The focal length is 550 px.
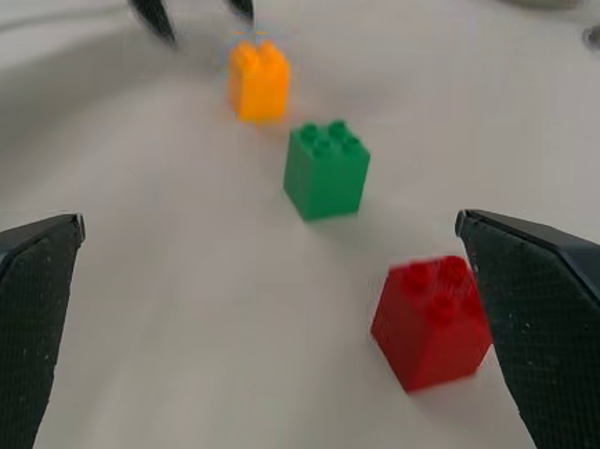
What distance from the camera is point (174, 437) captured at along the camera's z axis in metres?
0.186

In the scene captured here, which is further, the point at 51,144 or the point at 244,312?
the point at 51,144

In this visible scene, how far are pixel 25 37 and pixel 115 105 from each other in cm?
13.3

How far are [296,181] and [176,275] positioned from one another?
0.272 feet

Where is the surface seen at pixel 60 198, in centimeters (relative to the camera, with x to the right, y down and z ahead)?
(-12.4, -1.4, 27.2)

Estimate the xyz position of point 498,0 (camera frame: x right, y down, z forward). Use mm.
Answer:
(224, -255, 623)

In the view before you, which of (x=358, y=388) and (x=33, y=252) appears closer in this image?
(x=33, y=252)

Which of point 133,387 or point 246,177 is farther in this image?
point 246,177

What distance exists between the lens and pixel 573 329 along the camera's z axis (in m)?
0.075

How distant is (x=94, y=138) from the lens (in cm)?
31.5

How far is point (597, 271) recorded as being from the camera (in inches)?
2.99

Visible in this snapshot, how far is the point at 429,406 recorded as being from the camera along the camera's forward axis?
0.209 meters

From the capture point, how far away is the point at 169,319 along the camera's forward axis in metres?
0.223

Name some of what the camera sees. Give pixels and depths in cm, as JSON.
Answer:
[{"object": "red cube", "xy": [434, 321], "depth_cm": 19.5}]

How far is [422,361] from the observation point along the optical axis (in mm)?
202

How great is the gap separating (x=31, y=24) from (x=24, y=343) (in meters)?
0.439

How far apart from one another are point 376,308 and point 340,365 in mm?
27

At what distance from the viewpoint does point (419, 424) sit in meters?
0.203
